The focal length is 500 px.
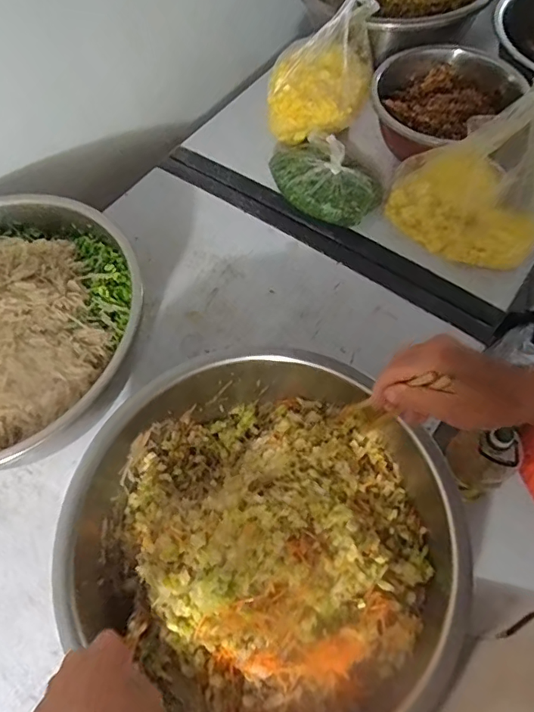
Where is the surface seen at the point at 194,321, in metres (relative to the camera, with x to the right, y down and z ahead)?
(-0.108, -0.052, 0.735)

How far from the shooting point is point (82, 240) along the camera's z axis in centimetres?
70.1

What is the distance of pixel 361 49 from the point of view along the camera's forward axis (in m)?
0.830

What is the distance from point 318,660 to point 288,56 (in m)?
0.851

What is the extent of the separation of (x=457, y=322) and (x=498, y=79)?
0.472 metres

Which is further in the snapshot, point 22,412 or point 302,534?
point 22,412

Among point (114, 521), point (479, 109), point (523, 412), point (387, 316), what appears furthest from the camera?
point (479, 109)

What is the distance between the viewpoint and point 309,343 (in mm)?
690

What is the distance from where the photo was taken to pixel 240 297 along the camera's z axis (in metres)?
0.754

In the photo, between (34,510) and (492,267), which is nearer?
(34,510)

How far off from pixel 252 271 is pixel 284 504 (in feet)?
1.289

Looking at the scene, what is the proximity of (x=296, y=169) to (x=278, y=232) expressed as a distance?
10.6 centimetres

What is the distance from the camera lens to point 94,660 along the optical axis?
0.369m

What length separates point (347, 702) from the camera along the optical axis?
1.514 ft

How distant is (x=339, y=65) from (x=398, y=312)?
43.0cm

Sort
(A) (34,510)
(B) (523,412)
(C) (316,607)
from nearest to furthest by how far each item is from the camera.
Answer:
1. (B) (523,412)
2. (C) (316,607)
3. (A) (34,510)

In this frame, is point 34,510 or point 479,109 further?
point 479,109

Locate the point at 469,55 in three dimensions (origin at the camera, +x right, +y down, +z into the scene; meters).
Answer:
(0.358, -0.532, 0.856)

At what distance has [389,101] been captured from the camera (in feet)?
2.696

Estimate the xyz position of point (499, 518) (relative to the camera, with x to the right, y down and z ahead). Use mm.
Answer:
(726, 506, 1580)

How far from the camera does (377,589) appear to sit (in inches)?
19.25

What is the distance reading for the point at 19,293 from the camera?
0.592 meters

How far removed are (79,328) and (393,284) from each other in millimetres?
458
